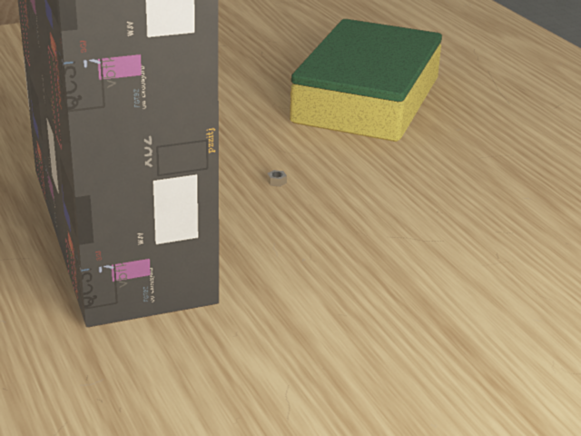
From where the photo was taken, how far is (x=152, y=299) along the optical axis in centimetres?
47.2

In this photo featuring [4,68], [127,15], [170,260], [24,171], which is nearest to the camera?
[127,15]

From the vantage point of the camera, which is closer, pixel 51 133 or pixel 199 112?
pixel 199 112

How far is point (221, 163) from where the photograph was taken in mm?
605

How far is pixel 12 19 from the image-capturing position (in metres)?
1.043

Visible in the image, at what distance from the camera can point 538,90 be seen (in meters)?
0.709

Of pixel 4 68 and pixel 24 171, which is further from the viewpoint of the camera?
pixel 4 68

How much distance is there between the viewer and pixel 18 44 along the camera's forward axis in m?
0.749

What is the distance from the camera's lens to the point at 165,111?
1.403 ft

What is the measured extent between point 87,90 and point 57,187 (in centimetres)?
9.3

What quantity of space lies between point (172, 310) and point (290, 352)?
0.060 m

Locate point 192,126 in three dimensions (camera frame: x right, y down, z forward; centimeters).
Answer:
(-4.0, -3.8, 43.5)

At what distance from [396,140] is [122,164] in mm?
242

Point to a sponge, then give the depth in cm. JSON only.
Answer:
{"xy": [366, 79], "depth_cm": 63.4}

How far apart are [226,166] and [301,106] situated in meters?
0.071

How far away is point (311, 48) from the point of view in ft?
2.496

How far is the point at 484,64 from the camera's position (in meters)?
0.746

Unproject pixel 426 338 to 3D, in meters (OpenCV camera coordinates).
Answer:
(0.060, 0.053, 0.469)
